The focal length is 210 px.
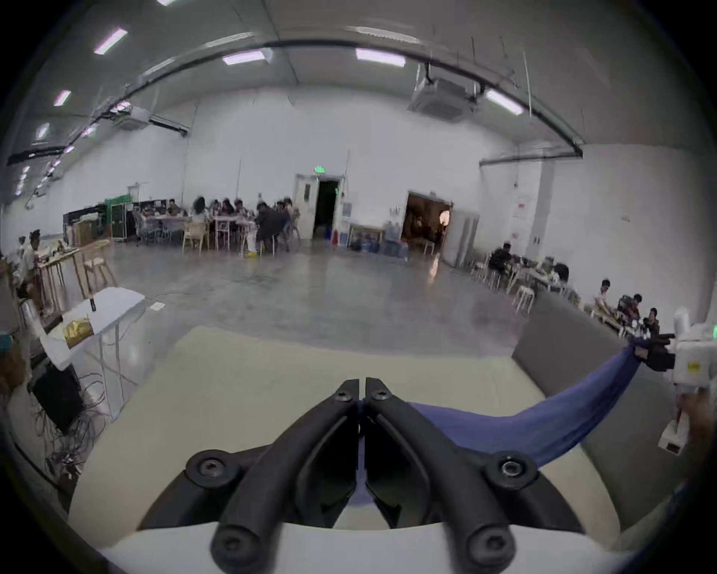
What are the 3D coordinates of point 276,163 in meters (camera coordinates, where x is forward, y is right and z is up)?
(5.194, -2.378, 3.619)

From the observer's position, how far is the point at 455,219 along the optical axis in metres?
5.976

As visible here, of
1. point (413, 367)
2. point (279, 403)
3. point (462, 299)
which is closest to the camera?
point (279, 403)

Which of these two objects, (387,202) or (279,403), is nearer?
(279,403)

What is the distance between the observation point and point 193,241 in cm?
391.8

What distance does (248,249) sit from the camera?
13.249 feet

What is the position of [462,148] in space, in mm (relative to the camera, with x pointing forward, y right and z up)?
(5294, 3290, 4428)

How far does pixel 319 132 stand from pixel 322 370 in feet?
20.878

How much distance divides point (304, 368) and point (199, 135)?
8.068 metres

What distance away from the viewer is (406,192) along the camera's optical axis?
229.61 inches

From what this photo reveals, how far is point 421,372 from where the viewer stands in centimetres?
97.9

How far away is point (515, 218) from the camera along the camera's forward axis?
5.859m

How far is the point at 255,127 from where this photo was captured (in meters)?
4.652

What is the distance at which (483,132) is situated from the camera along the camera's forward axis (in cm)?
499.3

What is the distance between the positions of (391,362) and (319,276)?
2.904 meters

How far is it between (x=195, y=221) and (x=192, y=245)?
738 mm

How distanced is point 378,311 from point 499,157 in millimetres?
6312

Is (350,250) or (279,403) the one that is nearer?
(279,403)

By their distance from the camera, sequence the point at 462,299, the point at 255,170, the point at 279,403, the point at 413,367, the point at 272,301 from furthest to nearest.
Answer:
1. the point at 255,170
2. the point at 462,299
3. the point at 272,301
4. the point at 413,367
5. the point at 279,403

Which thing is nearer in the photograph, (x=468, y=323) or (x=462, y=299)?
(x=468, y=323)

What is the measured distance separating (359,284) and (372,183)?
3.579 metres

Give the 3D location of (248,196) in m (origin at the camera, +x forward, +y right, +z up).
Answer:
(5.461, -3.302, 2.747)

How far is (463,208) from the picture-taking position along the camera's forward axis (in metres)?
6.059
